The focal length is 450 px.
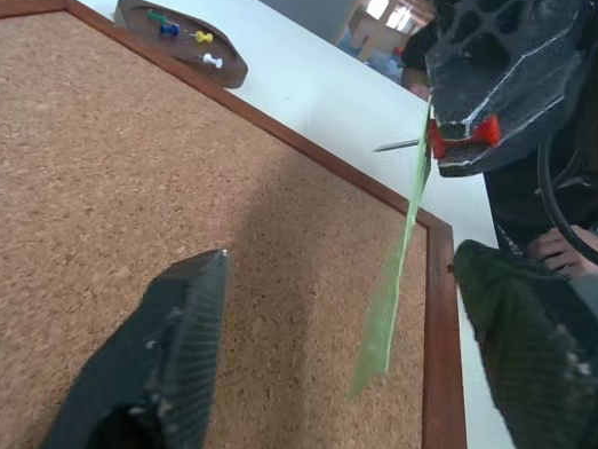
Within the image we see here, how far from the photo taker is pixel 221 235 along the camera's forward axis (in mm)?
186

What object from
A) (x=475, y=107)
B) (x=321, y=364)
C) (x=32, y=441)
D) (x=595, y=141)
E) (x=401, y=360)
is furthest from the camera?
(x=401, y=360)

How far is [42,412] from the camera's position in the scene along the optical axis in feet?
0.36

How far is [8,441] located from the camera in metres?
0.10

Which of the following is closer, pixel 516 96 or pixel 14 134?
pixel 516 96

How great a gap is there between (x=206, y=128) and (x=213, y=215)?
71 mm

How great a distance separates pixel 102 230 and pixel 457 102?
0.13m

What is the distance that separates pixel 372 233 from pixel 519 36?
6.45 inches

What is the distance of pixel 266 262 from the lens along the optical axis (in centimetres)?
18.6

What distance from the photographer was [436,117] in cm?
7.9

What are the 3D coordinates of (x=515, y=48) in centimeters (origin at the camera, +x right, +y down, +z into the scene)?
(4.0, -3.3, 8.2)

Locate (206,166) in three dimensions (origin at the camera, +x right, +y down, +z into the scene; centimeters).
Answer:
(-4.4, -2.8, 21.7)

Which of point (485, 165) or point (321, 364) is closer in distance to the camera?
point (485, 165)

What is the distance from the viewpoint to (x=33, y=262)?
137 millimetres

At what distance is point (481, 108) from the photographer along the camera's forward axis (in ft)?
0.25

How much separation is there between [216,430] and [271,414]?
1.9 cm

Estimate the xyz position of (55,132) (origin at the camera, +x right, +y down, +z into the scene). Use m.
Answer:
(-0.100, -0.038, 0.184)

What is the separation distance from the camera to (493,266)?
3.53 inches

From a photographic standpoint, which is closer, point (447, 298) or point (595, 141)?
point (595, 141)

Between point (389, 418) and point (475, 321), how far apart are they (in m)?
0.08

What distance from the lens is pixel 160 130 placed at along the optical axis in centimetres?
22.2

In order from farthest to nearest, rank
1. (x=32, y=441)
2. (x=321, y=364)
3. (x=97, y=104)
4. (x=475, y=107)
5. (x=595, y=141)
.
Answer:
(x=97, y=104) → (x=321, y=364) → (x=595, y=141) → (x=32, y=441) → (x=475, y=107)

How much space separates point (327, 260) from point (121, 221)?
0.09 meters
